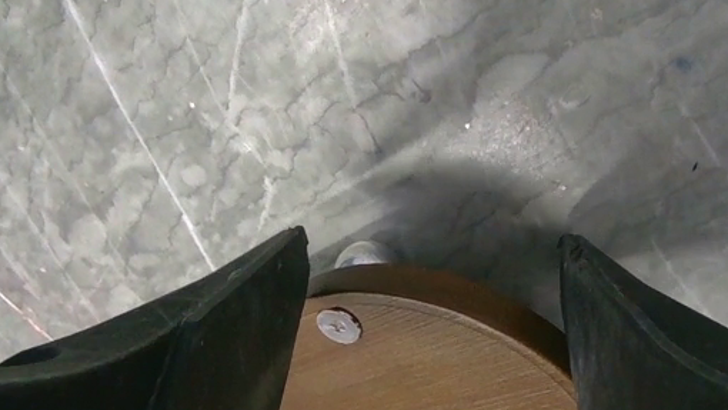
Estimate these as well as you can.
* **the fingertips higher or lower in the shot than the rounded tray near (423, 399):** higher
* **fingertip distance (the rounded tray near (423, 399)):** 44 mm
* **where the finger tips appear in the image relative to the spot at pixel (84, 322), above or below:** above
